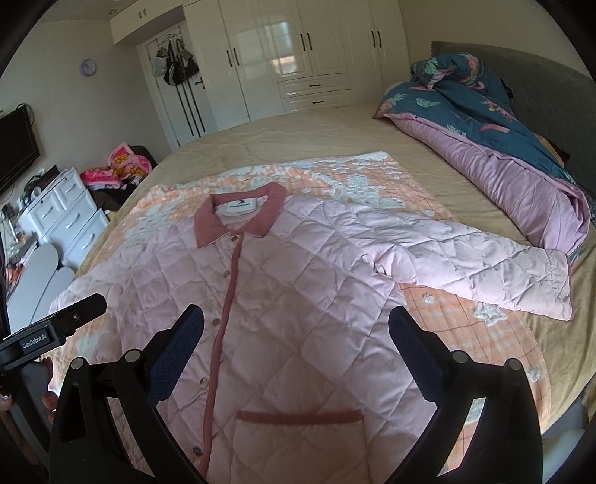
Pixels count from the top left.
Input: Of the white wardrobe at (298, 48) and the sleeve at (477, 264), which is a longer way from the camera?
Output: I'd go with the white wardrobe.
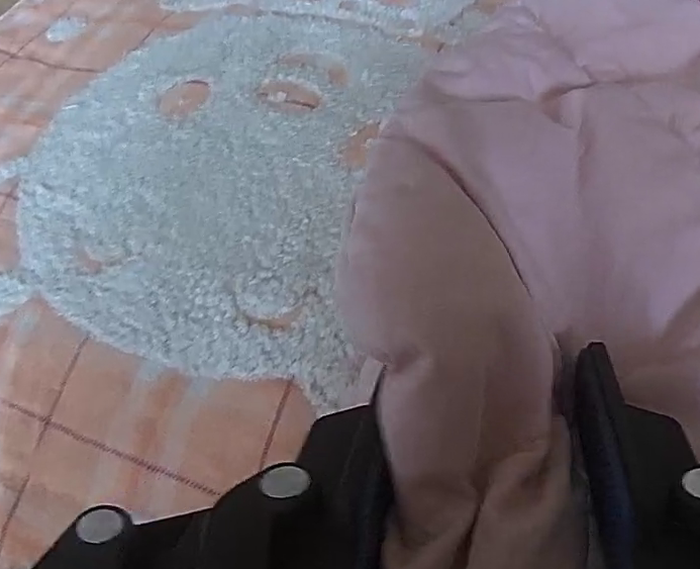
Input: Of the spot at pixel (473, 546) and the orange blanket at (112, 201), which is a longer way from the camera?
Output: I'd go with the orange blanket at (112, 201).
